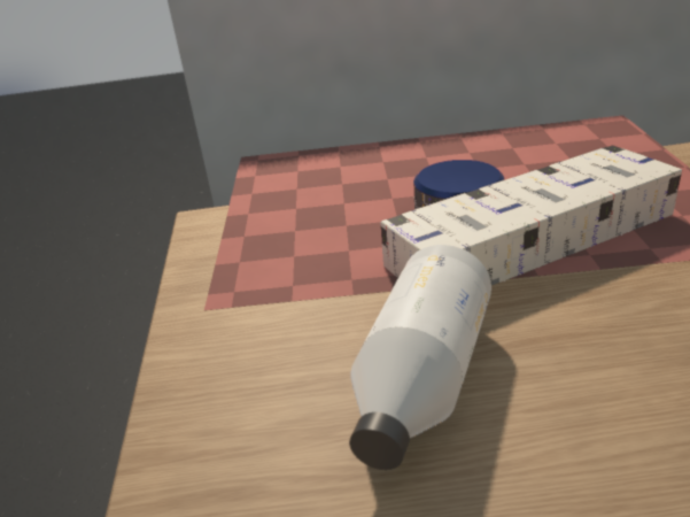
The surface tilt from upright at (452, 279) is 66°.
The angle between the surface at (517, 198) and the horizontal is 0°.
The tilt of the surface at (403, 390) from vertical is 53°.
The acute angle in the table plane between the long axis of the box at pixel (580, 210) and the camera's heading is 66°.
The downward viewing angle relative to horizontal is 30°.
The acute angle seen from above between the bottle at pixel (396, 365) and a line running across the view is 70°.
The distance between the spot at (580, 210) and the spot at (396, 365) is 26 centimeters.
